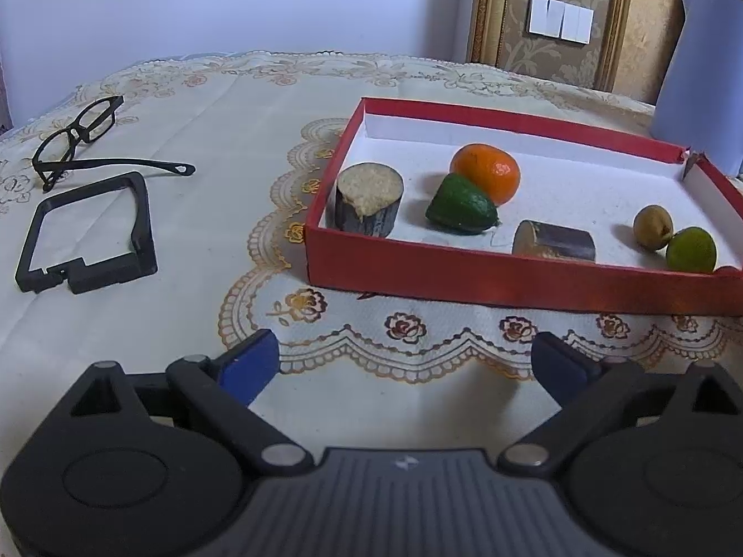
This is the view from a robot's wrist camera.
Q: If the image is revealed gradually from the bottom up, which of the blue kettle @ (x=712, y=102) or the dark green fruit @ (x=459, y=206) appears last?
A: the blue kettle
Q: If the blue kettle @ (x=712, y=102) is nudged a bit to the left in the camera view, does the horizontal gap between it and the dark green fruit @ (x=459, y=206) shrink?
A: yes
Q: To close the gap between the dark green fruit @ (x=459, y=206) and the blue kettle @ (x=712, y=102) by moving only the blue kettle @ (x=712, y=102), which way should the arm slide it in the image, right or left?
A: left
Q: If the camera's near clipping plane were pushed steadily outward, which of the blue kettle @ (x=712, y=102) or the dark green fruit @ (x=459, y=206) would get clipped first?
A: the dark green fruit
